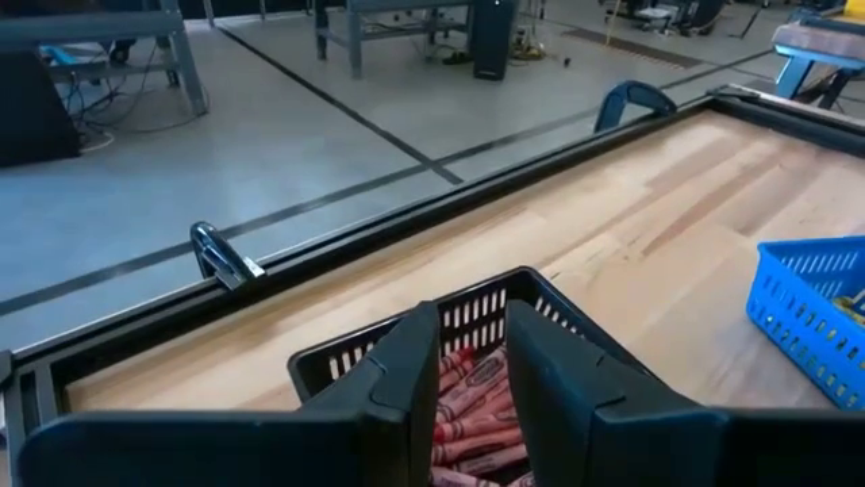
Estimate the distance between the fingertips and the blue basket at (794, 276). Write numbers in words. two hundred seventy-one millimetres
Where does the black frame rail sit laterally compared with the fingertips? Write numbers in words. left two hundred twenty-nine millimetres
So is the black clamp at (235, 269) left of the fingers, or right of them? left
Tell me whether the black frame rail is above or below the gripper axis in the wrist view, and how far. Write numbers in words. down ninety millimetres
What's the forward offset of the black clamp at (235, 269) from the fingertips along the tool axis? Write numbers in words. one hundred seventy-two millimetres
